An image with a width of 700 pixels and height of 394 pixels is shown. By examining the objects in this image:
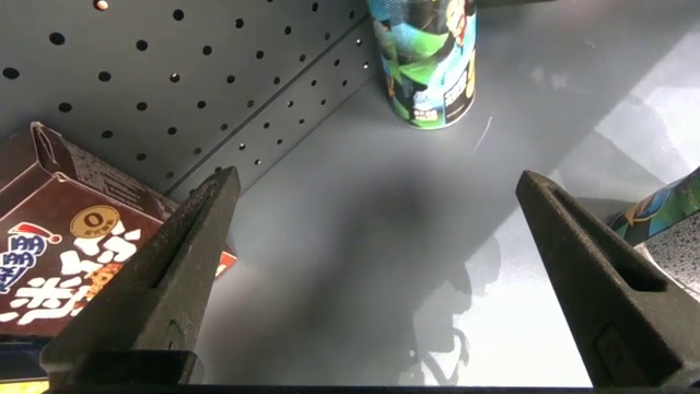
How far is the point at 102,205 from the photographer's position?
174mm

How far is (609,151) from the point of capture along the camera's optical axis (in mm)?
237

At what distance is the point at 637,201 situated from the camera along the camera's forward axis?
0.220m

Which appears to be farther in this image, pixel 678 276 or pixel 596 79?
pixel 596 79

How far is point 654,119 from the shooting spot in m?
0.239

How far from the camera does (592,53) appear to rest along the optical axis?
0.889 feet

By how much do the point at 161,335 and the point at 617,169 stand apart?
10.69 inches

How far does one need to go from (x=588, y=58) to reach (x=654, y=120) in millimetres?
68

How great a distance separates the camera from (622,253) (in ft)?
0.281

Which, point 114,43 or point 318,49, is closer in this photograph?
point 114,43

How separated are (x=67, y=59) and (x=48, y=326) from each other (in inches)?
5.65

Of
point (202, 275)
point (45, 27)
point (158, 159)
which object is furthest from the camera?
point (158, 159)

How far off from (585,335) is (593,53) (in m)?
0.270

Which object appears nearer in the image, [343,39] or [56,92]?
[56,92]

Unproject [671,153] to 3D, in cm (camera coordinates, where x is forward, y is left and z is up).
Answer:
(22.8, -21.0, 3.2)

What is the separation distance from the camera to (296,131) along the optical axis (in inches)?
11.70

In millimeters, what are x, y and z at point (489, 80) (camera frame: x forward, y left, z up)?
(281, -112, 97)

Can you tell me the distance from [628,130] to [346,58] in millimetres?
208

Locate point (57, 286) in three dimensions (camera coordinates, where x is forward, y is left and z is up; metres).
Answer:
(0.184, 0.151, -0.044)

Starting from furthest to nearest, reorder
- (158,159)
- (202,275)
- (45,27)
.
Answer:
(158,159) > (45,27) > (202,275)

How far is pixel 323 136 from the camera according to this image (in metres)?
0.296

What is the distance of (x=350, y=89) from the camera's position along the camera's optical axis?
305 millimetres

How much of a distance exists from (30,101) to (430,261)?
23.6 centimetres
